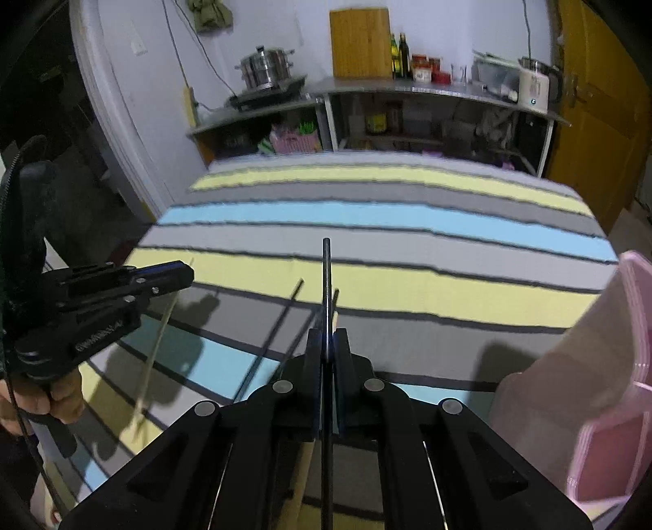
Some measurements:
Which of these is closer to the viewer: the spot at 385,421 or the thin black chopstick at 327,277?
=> In the comparison between the spot at 385,421 and the thin black chopstick at 327,277, the closer to the camera is the spot at 385,421.
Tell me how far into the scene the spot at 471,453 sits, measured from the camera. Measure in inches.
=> As far as I can tell, the spot at 471,453 is 1.7 inches from the camera.
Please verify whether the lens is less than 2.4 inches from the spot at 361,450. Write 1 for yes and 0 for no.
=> 0
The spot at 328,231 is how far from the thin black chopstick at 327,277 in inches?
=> A string stretched from the thin black chopstick at 327,277 to the spot at 328,231 would measure 5.4 inches.
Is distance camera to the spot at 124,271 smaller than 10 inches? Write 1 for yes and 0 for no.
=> 1
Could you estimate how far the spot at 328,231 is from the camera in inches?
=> The spot at 328,231 sits 10.9 inches from the camera.
